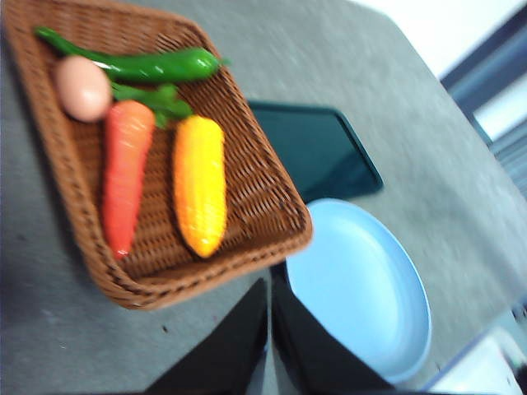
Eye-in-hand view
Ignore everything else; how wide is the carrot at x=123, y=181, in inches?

About 1.2 in.

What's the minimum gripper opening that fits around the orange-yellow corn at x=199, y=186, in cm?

About 4.6 cm.

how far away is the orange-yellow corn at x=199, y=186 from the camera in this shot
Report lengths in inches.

About 12.4 in.

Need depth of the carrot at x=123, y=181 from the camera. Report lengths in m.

About 0.295 m.

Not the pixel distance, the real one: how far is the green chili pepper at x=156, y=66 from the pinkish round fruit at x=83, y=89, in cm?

About 8.8 cm.

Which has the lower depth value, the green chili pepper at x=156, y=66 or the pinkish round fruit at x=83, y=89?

The pinkish round fruit.

